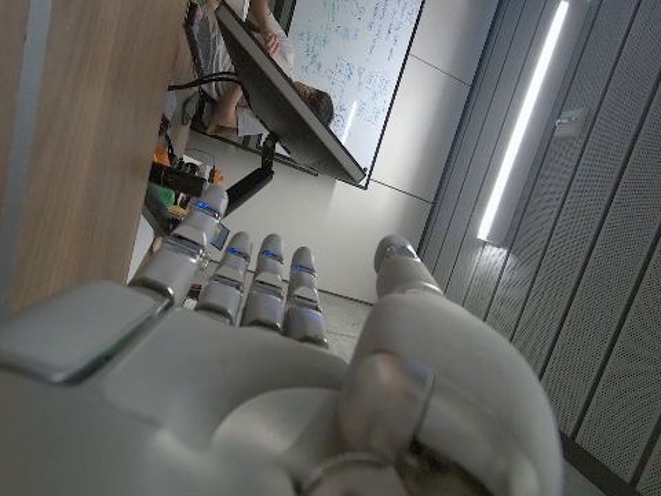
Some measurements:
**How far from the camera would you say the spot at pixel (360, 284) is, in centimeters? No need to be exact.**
About 243 cm

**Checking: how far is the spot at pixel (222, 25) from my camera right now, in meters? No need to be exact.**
About 0.53 m

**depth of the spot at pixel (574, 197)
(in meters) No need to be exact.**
About 1.44 m

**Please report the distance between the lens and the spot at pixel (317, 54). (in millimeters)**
About 1902 mm

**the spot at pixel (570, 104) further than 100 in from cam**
No

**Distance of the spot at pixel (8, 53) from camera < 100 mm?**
No

